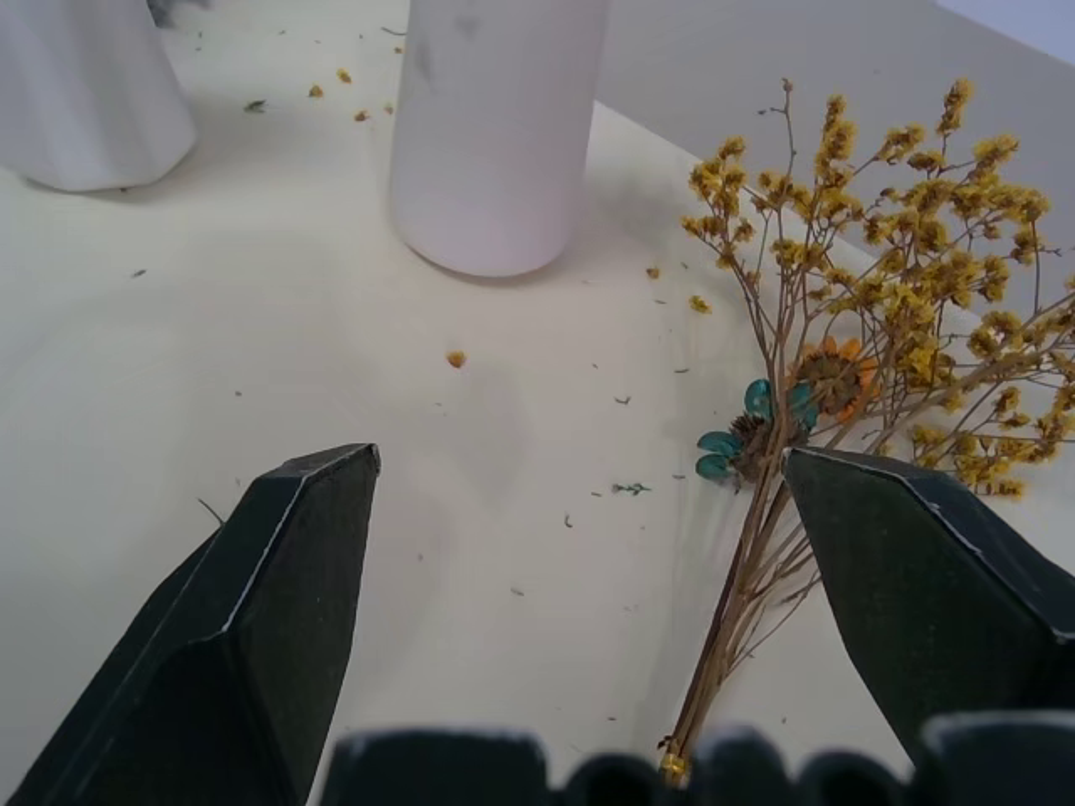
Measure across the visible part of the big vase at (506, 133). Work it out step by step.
Physical span ≈ 7.3 cm
Edge pixels: (395, 119), (586, 144)
Span in pixels = √((586 − 395)² + (144 − 119)²) = 193 px
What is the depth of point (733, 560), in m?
0.24
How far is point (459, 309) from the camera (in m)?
0.28
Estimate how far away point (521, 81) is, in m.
0.21
